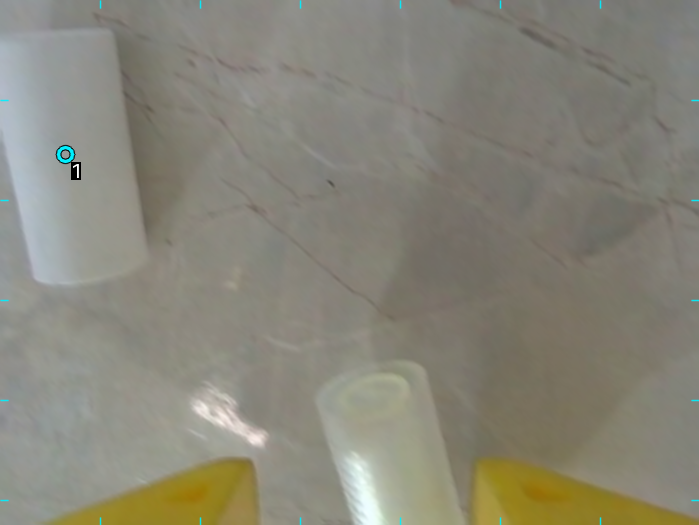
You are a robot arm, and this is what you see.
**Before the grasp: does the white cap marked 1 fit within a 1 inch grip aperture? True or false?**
True.

